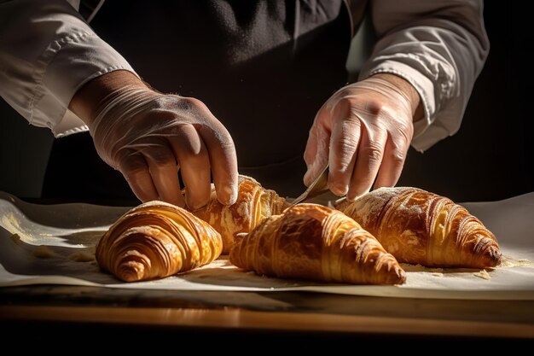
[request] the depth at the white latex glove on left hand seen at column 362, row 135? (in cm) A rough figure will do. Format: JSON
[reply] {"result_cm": 88}
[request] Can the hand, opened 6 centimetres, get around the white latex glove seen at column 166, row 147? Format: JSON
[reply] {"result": false}
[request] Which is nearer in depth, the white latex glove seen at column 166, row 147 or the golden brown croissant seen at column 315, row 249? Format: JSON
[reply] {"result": "golden brown croissant"}
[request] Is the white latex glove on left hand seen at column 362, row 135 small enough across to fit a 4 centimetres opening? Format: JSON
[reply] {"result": false}
